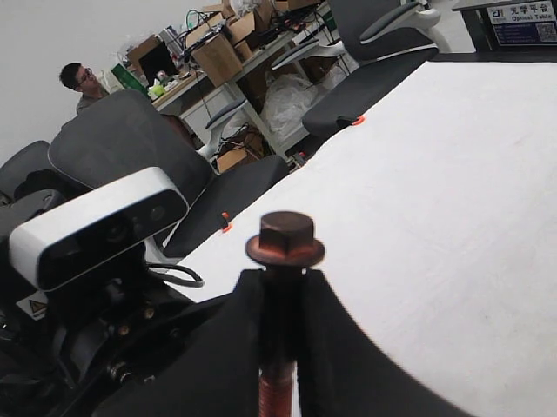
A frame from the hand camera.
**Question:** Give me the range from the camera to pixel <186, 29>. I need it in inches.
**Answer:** About 137.1in from the camera.

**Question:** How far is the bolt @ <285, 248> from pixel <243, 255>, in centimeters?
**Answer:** Estimated: 52.5cm.

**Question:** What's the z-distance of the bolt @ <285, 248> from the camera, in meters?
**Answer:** About 0.098m from the camera.

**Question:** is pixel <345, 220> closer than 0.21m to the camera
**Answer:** No.

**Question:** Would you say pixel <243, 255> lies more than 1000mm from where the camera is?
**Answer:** No.

